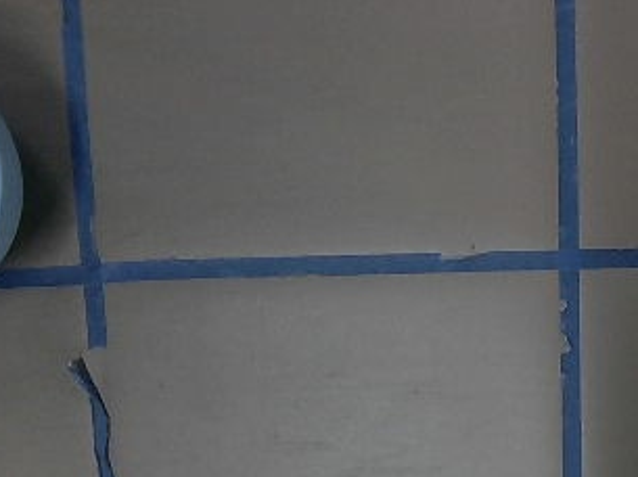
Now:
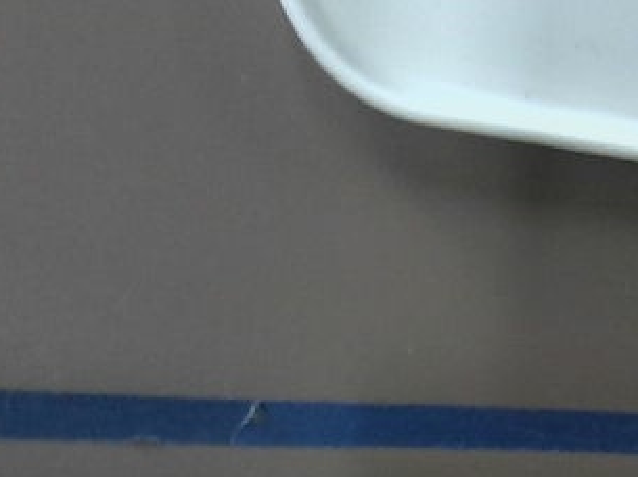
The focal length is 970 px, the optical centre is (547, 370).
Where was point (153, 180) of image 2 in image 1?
out of view
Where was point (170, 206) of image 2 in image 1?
out of view
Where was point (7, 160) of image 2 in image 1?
out of view
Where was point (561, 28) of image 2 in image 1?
out of view
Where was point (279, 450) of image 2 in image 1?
out of view
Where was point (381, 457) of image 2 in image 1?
out of view
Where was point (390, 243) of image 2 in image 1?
out of view
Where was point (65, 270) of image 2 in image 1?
out of view
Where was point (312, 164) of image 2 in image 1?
out of view
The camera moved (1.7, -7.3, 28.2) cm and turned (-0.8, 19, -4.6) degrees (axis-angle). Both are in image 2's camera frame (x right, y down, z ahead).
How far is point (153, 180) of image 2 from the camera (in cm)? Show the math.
Match in image 1: out of view, so can't triangulate
Estimated depth ~ 19.4 cm
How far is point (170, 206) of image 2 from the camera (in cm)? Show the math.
Match in image 1: out of view, so can't triangulate
Estimated depth ~ 19.6 cm
